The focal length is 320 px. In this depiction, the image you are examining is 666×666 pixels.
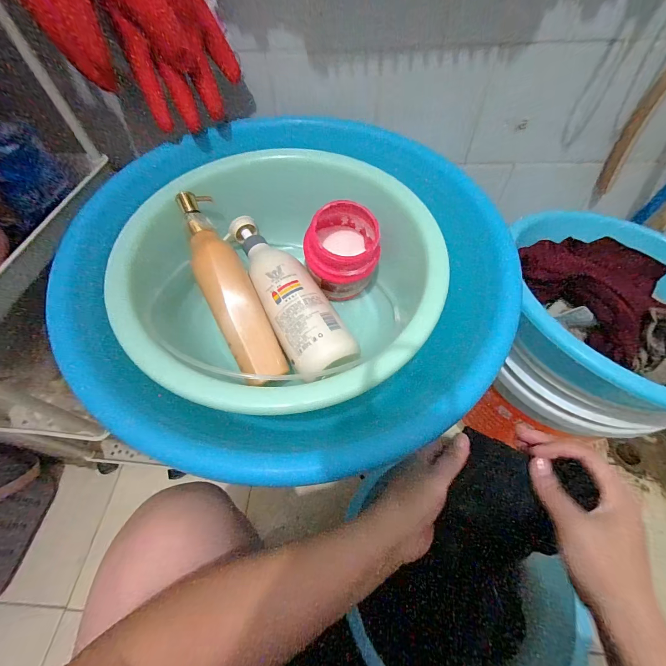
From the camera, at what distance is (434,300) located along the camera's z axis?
1.053 ft

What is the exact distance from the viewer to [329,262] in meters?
0.388

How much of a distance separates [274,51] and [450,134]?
27.4 cm

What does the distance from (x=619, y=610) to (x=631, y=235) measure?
528mm

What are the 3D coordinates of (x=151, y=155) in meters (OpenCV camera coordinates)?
(-0.226, -0.222, 0.396)

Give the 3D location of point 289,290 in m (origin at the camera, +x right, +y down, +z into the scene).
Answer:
(-0.052, -0.050, 0.378)

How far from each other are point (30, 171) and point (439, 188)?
49.8 centimetres

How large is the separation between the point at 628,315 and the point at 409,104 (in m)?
0.417

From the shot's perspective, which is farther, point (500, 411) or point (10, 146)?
point (500, 411)

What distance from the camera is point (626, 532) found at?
9.09 inches

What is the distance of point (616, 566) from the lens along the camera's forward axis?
22.5 centimetres

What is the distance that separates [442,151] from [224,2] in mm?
345

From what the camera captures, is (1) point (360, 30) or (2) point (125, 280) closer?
(2) point (125, 280)

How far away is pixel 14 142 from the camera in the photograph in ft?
1.188

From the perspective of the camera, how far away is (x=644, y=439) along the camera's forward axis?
70.7cm

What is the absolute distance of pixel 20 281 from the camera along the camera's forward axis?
338 millimetres

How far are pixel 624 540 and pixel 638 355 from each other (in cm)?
27.6

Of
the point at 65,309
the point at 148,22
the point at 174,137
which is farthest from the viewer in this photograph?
the point at 174,137

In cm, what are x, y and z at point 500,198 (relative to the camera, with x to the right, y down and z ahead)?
(29.9, -24.1, 56.7)

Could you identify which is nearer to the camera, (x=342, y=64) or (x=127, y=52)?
(x=127, y=52)

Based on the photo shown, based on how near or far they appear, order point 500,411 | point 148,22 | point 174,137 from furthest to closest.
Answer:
point 500,411
point 174,137
point 148,22

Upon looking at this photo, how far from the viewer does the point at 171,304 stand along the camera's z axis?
15.24 inches

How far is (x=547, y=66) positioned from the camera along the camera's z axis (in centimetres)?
41.8
